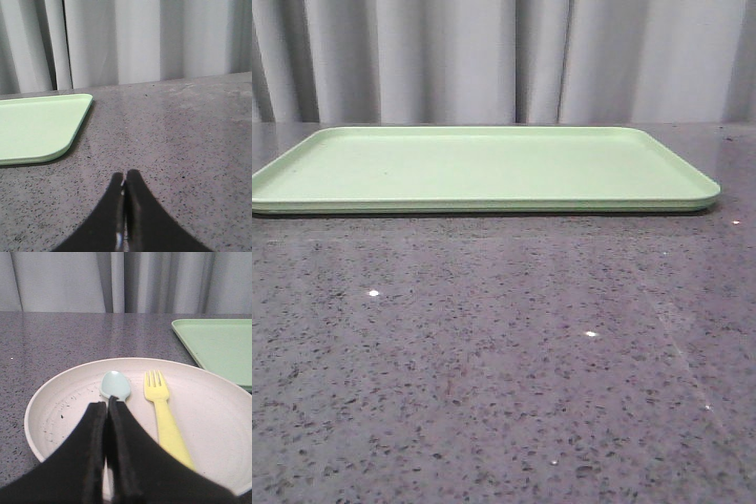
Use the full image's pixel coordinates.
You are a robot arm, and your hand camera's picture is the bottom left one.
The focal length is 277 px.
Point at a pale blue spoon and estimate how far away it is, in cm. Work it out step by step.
Location: (115, 384)
Endpoints: (101, 383), (130, 388)
Span in the image = √((130 − 101)² + (388 − 383)²) = 29 px
True span ≈ 3.2 cm
Distance = focal length × true span / span in the image = 277 × 3.2 / 29 = 30.6 cm
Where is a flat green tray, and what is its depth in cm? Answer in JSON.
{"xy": [242, 351], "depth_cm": 42.1}
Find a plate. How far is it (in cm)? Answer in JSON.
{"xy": [219, 424], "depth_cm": 25.5}
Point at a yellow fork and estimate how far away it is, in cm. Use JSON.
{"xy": [165, 422], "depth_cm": 24.5}
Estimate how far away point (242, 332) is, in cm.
50.8
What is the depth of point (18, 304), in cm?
64.8
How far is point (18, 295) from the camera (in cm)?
64.1
